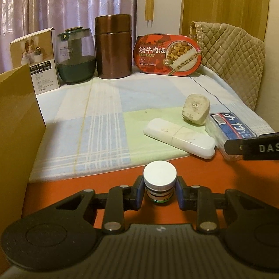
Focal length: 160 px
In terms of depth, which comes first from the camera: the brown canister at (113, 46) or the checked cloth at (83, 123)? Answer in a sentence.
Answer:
Measured from the camera, the closer of the brown canister at (113, 46) and the checked cloth at (83, 123) is the checked cloth.
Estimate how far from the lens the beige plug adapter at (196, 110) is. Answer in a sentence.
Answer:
The range from the camera to the beige plug adapter at (196, 110) is 0.268 meters.
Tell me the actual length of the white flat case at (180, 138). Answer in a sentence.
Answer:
The actual length of the white flat case at (180, 138) is close to 0.107 meters.
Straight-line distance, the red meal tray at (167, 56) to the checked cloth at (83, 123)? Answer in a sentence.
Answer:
The 3D distance between the red meal tray at (167, 56) and the checked cloth at (83, 123) comes to 0.320 meters.
